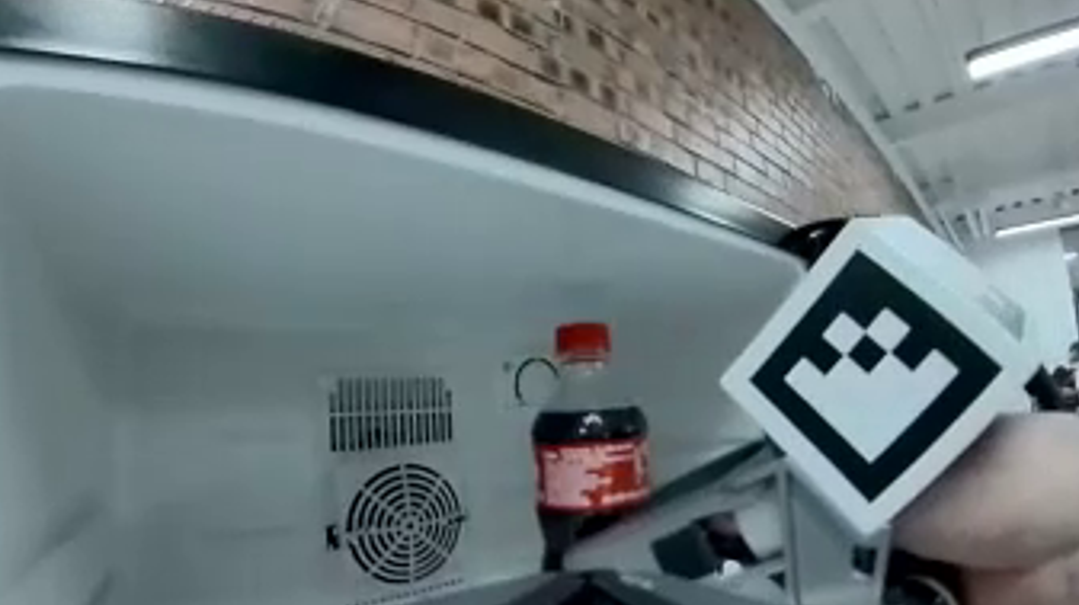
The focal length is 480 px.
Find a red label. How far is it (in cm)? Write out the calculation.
Pixel: (593, 478)
Endpoints: (540, 479), (646, 473)
Apparent size = √((646 − 540)² + (479 − 473)²) = 106 px
Actual size ≈ 5.1 cm
Depth = focal length × actual size / apparent size = 480 × 5.1 / 106 = 23.1 cm
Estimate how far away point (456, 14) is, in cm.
61.0
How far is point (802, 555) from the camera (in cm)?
13.4
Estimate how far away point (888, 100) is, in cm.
274.8
